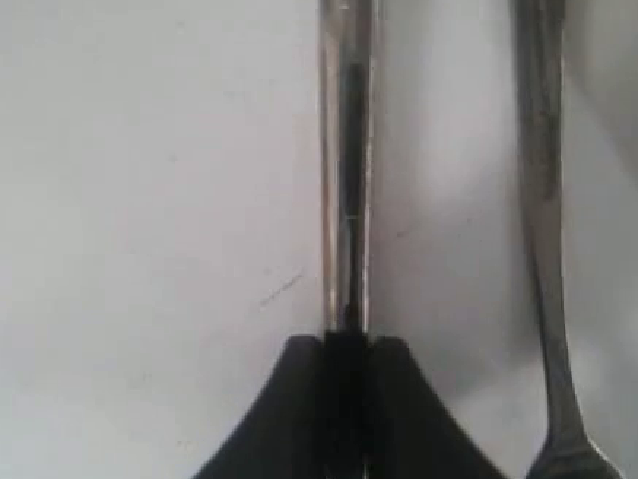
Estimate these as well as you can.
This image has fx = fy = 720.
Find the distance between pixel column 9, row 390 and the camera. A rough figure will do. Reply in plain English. 126 mm.
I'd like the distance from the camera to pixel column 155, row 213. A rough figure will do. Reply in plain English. 123 mm or so.
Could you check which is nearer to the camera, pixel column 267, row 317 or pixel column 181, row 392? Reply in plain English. Pixel column 181, row 392 is nearer.
